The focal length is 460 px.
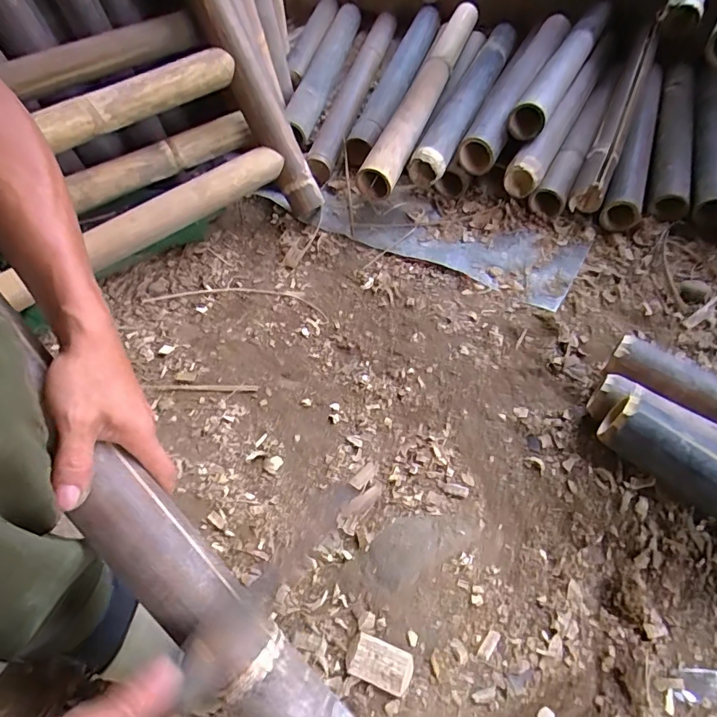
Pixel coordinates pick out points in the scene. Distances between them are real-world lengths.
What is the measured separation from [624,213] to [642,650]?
632 millimetres

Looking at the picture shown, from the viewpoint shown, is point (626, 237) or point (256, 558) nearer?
point (256, 558)

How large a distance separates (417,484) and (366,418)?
0.353ft

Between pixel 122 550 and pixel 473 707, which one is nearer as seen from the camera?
pixel 122 550

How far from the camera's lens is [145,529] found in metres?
0.338

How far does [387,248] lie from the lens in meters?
0.776

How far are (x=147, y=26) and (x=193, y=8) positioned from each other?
7.7cm

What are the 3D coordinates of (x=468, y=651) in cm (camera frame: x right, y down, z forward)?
(10.6, 28.2, 44.7)

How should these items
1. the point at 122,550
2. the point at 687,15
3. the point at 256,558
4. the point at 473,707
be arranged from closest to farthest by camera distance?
1. the point at 122,550
2. the point at 473,707
3. the point at 256,558
4. the point at 687,15

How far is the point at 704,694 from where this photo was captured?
0.415 m

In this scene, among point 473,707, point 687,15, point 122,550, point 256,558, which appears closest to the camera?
point 122,550

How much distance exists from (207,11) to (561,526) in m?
0.819

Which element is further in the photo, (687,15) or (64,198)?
(687,15)

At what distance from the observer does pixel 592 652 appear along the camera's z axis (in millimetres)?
441

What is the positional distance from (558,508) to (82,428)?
1.582 feet

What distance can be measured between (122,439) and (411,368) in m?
0.383

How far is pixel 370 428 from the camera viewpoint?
1.946 ft

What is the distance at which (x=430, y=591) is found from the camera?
469mm

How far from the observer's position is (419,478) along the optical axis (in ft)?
1.784

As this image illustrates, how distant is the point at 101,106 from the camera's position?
620 millimetres

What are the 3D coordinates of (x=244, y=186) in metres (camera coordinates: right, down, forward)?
(-0.179, -0.270, 0.728)

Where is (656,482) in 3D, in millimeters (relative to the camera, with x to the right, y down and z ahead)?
(341, 142, 531)

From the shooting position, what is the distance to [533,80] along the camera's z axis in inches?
32.11
